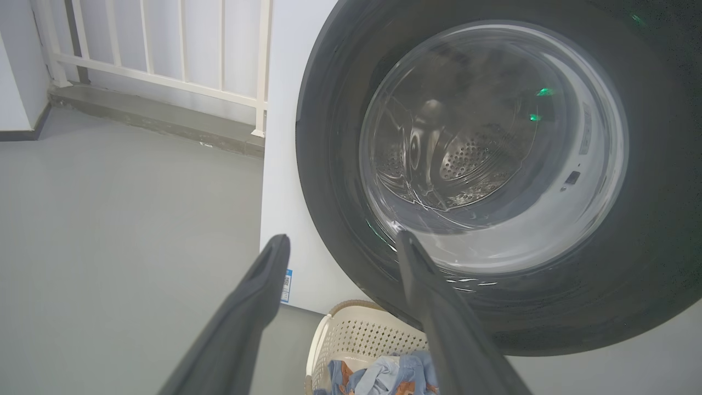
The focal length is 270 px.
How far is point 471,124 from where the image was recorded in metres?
0.425

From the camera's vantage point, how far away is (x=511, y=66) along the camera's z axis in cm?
35.9

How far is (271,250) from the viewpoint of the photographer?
9.0cm

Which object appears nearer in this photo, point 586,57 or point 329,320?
point 586,57

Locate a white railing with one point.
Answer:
(183, 50)

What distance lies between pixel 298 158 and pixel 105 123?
4.980 ft

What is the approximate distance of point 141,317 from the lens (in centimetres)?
55.6

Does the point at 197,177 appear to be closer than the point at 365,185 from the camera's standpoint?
No

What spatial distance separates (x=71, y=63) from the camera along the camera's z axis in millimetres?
1370

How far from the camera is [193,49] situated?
1250 mm

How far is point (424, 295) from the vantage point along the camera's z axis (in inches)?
3.03

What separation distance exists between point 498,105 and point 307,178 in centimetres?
31.0

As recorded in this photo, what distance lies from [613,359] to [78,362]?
127.7 centimetres

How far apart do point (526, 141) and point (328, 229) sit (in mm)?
347

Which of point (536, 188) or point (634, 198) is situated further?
point (536, 188)

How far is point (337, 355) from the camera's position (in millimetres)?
563

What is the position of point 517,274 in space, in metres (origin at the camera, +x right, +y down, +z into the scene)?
(0.287, 0.107, 0.458)

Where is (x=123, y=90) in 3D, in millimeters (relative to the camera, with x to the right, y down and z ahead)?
(-1304, -695, 1487)
